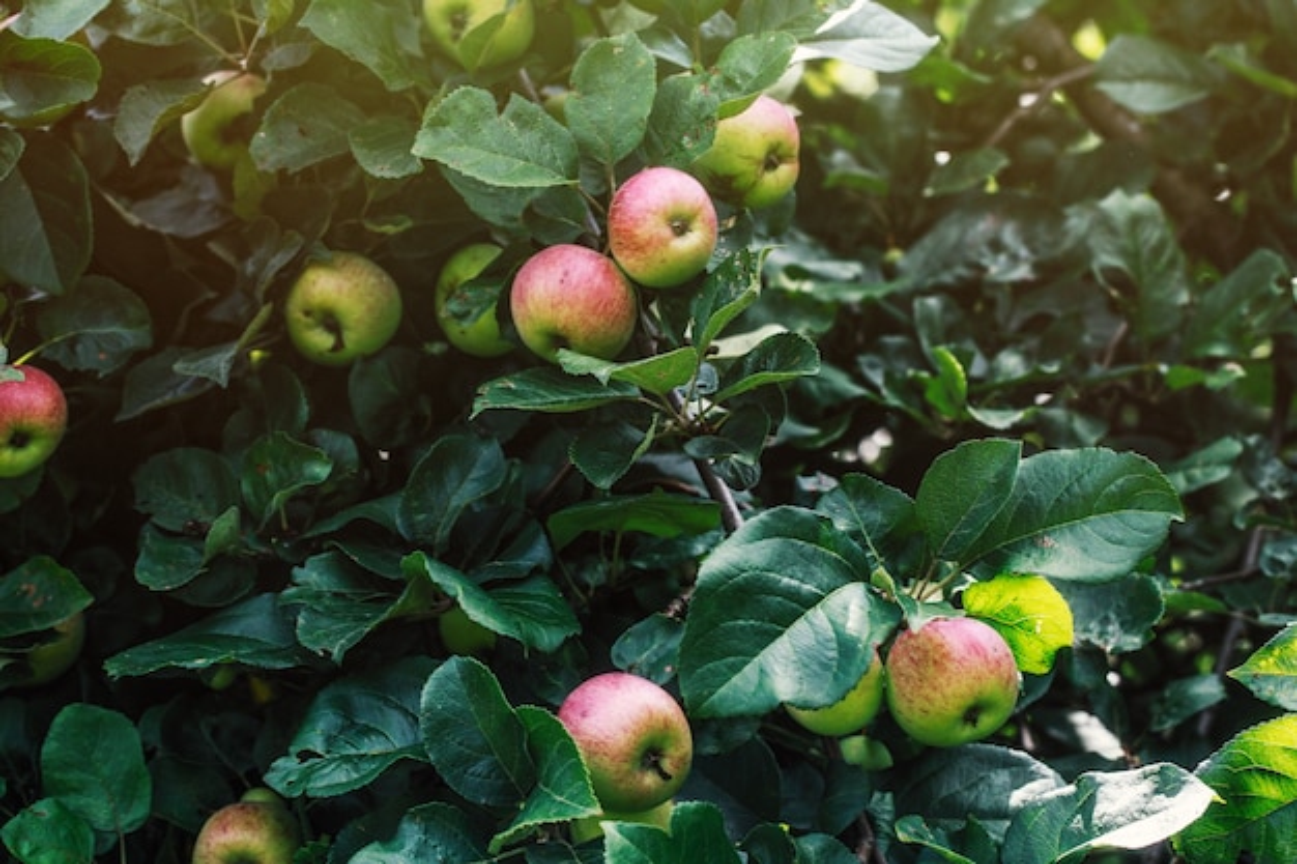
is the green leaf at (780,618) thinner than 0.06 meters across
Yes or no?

No

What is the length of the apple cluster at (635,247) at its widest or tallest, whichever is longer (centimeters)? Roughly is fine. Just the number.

21

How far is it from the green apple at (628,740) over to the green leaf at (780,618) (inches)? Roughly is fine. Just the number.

4

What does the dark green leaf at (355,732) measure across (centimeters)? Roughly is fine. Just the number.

5

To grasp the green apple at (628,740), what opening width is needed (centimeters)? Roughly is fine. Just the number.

7

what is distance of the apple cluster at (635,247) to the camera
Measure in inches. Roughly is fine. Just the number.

41

